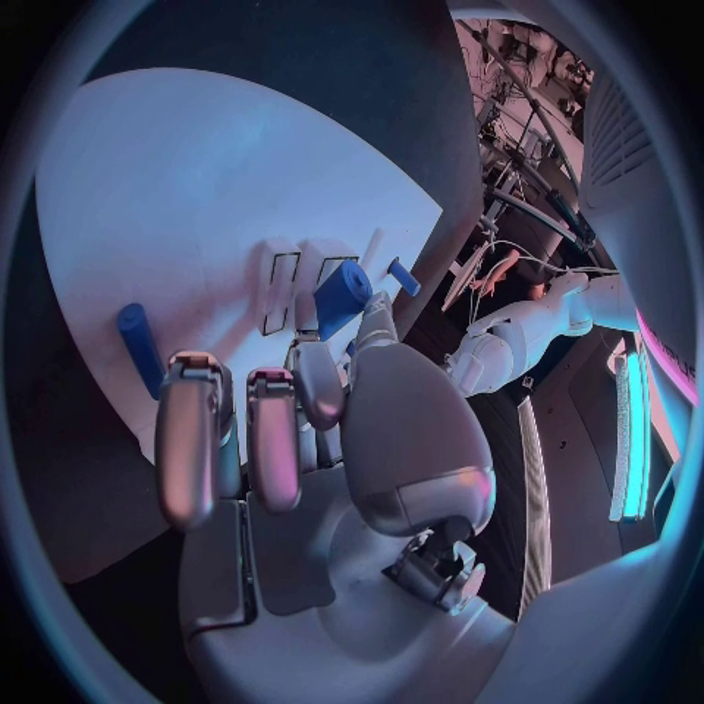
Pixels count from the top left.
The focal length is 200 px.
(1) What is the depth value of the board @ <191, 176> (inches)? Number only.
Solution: 2.2
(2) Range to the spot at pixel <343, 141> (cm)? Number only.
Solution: 9.6
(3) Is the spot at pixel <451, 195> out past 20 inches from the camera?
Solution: Nope.
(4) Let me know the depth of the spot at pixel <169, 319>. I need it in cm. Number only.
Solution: 8.5
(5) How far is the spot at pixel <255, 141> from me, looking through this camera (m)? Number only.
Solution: 0.067
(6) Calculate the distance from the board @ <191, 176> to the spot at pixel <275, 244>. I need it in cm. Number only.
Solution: 5.6
